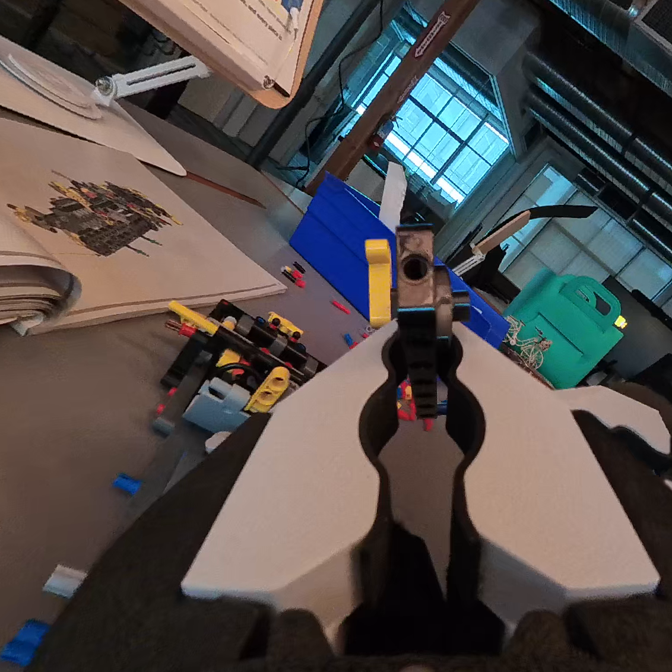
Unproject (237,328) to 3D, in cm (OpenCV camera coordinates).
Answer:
(-5.5, -0.3, 30.6)

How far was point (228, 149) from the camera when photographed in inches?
182.74

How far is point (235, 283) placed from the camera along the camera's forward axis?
42.2cm

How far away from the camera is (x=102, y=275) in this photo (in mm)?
303

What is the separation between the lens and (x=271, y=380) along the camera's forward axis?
20.0cm

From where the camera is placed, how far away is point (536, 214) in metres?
1.590

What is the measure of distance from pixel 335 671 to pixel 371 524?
22mm

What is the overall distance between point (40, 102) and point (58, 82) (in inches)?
2.50

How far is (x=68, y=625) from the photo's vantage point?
0.065 metres

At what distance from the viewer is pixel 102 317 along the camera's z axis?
270mm

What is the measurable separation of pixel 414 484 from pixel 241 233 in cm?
34.2

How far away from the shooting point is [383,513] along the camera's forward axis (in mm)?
73

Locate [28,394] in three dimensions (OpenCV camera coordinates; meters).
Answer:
(-0.113, 0.024, 0.208)

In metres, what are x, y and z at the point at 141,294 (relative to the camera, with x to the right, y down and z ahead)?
(-0.108, -0.022, 0.312)

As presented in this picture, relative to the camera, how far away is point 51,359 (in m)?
0.232
